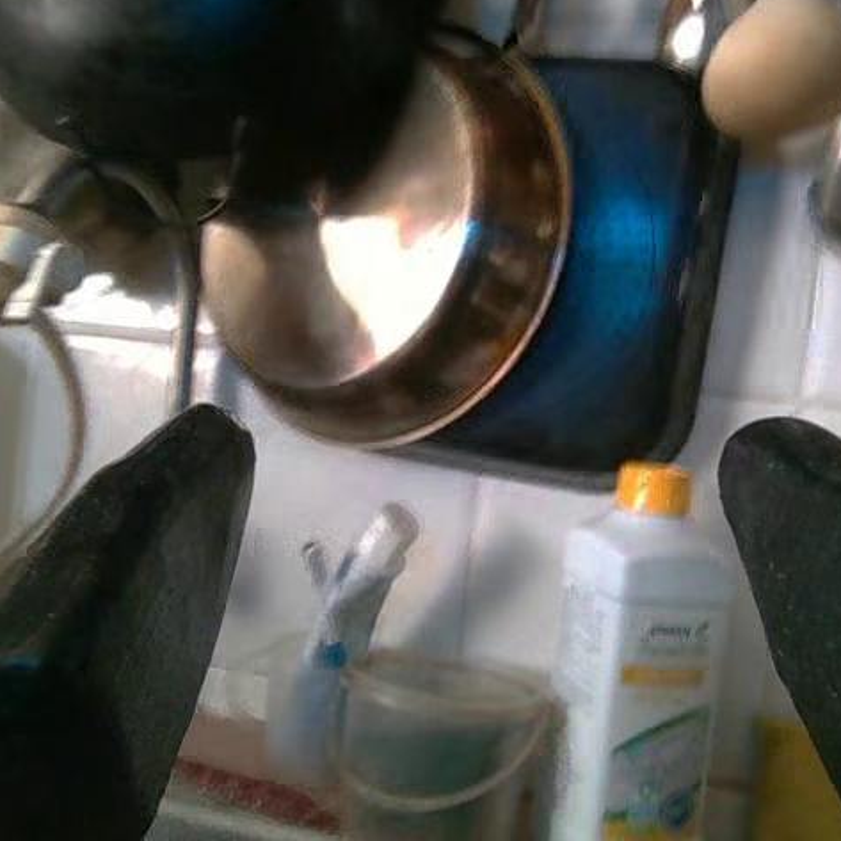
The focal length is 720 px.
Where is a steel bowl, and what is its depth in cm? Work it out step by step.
Location: (379, 299)
Opposite edges: (257, 381), (563, 138)
Span in pixels = sqrt((563 - 257)^2 + (381 - 138)^2) = 391 px
Actual span: about 23.8 cm
Distance = focal length * actual span / span in pixels = 720 * 23.8 / 391 = 43.8 cm
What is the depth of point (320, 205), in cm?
43.5
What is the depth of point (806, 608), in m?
0.081
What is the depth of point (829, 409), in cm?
41.8
